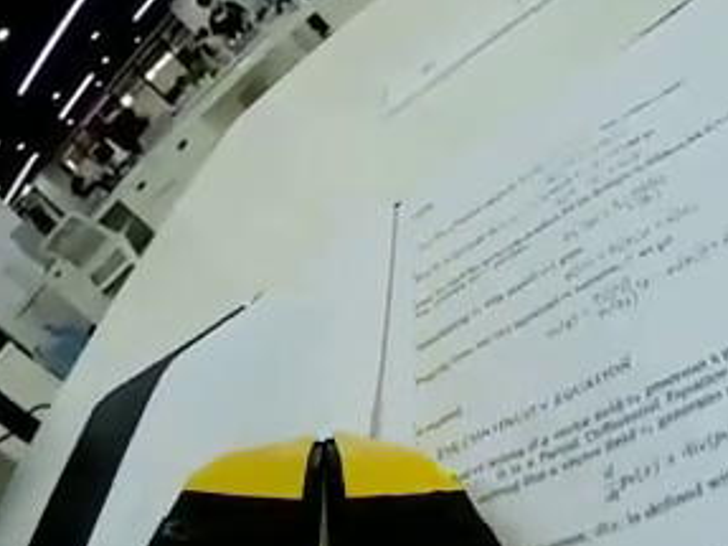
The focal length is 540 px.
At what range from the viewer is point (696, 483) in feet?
0.242

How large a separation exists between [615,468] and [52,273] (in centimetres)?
361.8

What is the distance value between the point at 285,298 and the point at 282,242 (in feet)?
0.238

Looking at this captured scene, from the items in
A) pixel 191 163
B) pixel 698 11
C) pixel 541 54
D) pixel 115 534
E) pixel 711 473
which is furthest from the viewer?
pixel 191 163

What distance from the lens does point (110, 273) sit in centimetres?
299.6

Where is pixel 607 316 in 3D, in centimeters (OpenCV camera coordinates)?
(5.5, 1.1, 11.3)

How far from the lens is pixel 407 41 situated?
467 mm

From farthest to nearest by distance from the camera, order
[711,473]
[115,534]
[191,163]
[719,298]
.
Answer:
[191,163], [115,534], [719,298], [711,473]

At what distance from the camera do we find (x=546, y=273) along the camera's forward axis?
0.455ft

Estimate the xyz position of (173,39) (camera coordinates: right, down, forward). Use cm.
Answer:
(-190.7, -234.2, 481.0)

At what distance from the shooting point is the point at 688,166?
0.121 meters

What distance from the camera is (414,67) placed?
0.387 metres

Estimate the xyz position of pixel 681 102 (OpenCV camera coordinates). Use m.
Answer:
(0.098, -0.048, 0.137)

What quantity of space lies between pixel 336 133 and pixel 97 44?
555.0cm

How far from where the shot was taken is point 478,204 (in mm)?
187

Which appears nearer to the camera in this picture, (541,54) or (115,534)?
(115,534)

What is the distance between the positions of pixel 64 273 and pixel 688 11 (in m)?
3.517

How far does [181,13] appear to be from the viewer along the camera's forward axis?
4814 millimetres

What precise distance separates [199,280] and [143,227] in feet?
9.193

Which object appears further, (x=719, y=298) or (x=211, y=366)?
(x=211, y=366)

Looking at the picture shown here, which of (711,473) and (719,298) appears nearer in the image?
(711,473)

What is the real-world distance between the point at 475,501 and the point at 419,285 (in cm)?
8.7

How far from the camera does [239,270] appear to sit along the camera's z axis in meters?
0.350
